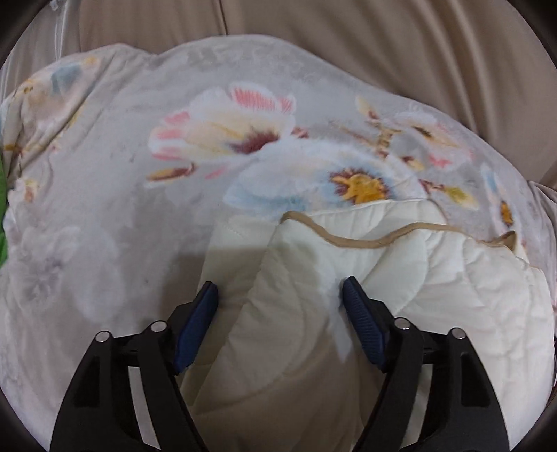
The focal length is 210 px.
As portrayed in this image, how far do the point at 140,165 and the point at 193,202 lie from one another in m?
0.097

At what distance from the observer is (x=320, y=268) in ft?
0.399

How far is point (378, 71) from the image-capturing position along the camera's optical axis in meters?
0.304

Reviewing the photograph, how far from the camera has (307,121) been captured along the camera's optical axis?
250mm

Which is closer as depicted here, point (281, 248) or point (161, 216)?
point (281, 248)

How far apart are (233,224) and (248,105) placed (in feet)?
0.630

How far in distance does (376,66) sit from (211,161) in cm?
36.8

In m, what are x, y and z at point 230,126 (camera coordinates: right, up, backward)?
(-0.055, 0.118, -0.229)

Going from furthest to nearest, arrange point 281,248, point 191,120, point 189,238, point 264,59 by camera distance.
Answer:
point 264,59
point 191,120
point 189,238
point 281,248

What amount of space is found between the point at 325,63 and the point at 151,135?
335mm

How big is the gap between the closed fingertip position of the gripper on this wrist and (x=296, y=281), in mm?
18

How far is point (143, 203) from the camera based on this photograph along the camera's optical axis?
0.170m

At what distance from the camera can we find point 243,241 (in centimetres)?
14.3

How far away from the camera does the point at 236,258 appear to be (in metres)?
0.136

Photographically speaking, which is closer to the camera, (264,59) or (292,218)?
(292,218)

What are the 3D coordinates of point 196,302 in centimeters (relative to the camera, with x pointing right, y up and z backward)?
(-3.8, -3.5, -9.0)

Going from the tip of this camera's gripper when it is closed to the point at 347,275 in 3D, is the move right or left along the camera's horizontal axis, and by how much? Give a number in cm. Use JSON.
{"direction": "right", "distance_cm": 4.2}

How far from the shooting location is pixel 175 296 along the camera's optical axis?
0.128m

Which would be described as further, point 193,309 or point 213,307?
point 213,307

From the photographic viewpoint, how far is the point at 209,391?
81mm

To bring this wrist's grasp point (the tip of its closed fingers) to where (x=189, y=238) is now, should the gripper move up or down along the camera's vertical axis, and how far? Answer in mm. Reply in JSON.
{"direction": "up", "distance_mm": 25}

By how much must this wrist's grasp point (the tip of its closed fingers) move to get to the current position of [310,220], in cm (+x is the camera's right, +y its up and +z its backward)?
(2.3, 3.9, -1.4)

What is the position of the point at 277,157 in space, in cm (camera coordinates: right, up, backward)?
(0.0, 7.1, -21.3)

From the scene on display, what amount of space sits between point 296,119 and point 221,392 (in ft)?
0.925

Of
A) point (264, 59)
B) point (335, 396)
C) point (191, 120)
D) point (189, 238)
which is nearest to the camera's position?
point (335, 396)

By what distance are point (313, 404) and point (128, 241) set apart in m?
0.175

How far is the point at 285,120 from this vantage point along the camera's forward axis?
0.245 m
